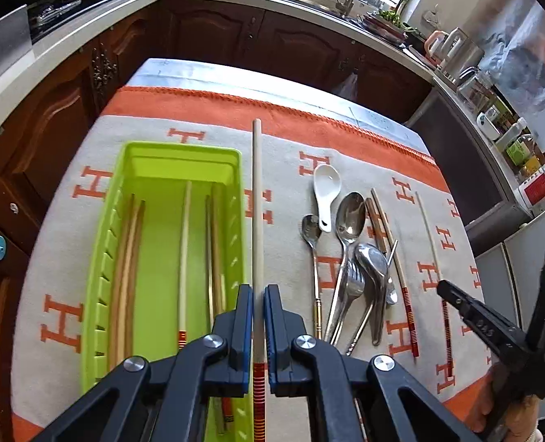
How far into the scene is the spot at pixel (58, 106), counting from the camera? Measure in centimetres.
28.9 centimetres.
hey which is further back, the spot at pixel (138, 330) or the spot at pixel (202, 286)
The spot at pixel (202, 286).
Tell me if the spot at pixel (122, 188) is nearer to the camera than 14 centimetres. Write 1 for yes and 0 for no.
0
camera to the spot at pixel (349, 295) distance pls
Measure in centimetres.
23.1 centimetres.
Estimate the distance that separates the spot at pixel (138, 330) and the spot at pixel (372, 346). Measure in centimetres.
22.9 centimetres.
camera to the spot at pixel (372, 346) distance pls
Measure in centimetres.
22.8 centimetres.
